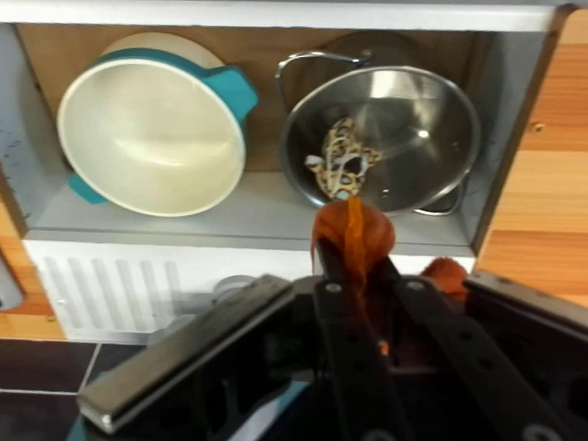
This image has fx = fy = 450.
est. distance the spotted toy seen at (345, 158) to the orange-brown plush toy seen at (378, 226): 174 mm
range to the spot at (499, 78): 283 mm
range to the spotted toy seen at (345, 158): 325 mm
